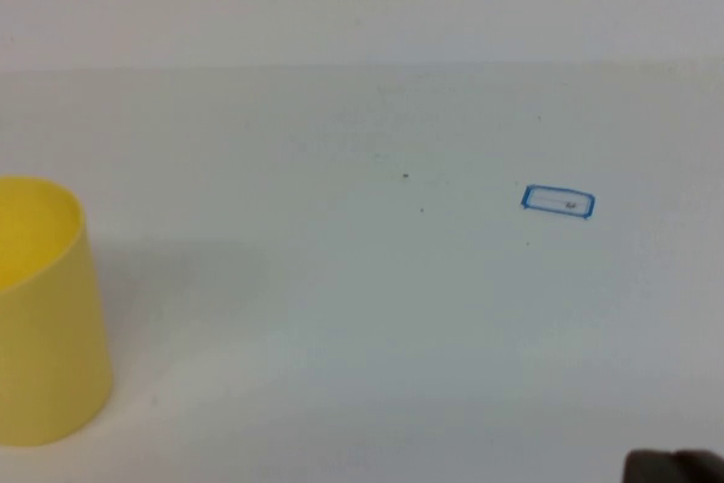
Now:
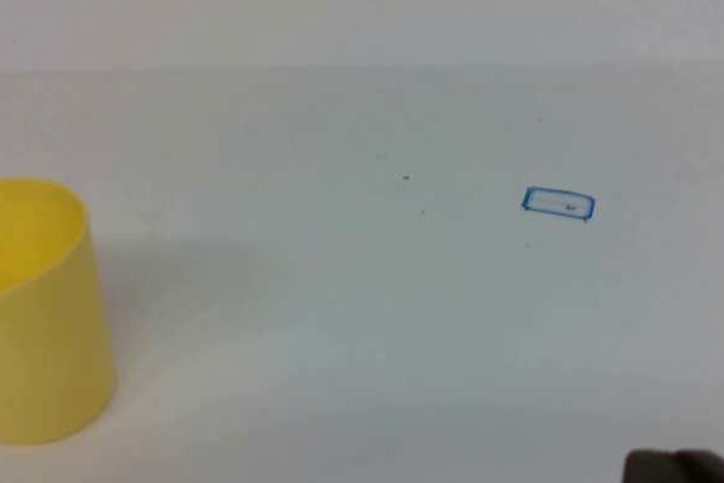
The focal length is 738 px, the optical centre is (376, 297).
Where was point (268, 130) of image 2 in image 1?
[267, 129]
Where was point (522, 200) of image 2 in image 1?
[521, 198]
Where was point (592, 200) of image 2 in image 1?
[591, 198]
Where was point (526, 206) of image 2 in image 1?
[525, 204]
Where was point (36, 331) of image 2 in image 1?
[31, 332]
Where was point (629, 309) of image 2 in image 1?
[629, 307]
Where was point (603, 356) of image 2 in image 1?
[603, 354]
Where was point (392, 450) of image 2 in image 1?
[391, 450]
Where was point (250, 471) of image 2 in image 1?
[248, 472]
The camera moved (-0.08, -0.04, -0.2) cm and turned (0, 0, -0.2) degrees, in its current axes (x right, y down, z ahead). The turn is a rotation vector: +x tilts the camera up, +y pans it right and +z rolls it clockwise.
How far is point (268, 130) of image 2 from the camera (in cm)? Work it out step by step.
In image 1: (267, 129)
Lens distortion: small
Corrected for the turn = (267, 129) rotated by (0, 0, 0.2) degrees = (268, 129)
Disparity in y = 129 - 130 = -1 px, too small to triangulate
Depth by eye ~ 46.1 cm
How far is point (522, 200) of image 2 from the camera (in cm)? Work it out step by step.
In image 1: (521, 198)
Lens distortion: small
Corrected for the turn = (521, 198) rotated by (0, 0, 0.2) degrees = (521, 199)
Disparity in x = 521 - 522 = -1 px, too small to triangulate
Depth by eye ~ 39.7 cm
